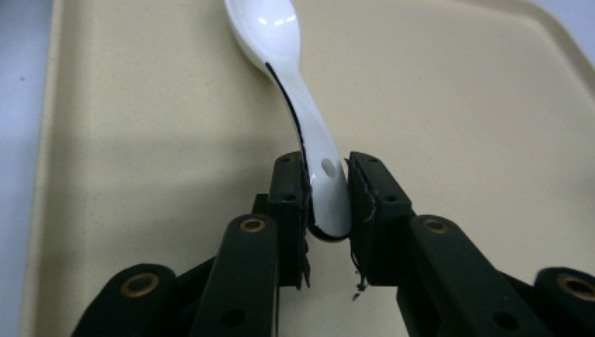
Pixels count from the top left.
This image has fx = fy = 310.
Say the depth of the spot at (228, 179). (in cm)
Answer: About 11.6 cm
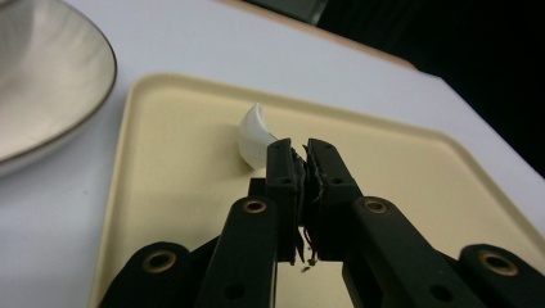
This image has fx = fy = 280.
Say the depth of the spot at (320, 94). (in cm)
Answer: About 32.2 cm
